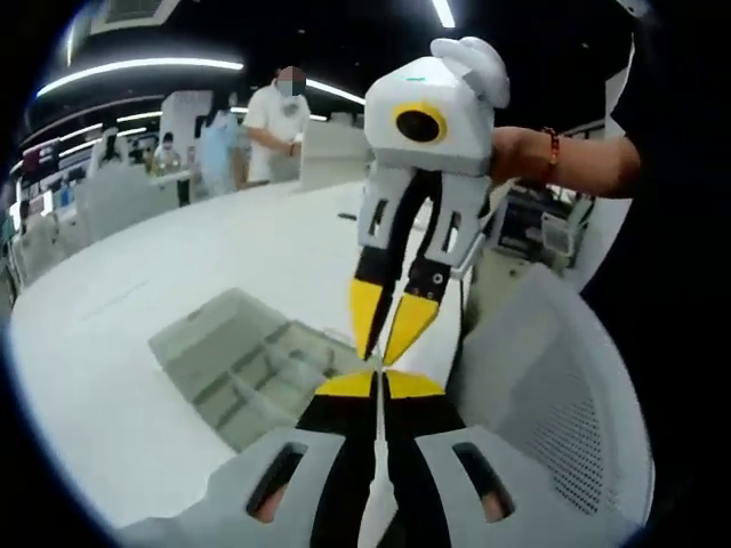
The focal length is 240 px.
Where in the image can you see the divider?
[380, 404]

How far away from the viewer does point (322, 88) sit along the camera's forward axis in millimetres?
3580

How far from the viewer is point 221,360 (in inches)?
8.48

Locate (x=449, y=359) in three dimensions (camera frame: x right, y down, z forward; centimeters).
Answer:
(10.2, 12.7, 30.9)

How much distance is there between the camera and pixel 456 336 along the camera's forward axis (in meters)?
0.351

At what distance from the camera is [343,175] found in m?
1.393

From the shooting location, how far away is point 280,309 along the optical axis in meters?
0.359

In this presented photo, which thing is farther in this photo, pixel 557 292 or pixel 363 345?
pixel 557 292

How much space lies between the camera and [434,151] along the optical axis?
0.403ft

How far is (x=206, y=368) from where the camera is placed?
0.199 meters

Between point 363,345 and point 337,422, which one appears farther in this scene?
point 363,345

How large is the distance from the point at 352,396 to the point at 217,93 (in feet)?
17.180

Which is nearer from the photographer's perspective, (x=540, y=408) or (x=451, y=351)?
(x=540, y=408)

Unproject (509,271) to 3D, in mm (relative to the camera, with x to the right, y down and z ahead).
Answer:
(1399, 40, 2262)

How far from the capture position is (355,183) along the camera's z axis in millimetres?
1529

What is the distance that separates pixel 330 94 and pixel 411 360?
4933 mm

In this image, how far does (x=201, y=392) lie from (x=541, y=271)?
38.2cm

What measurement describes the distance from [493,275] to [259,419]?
2318 millimetres
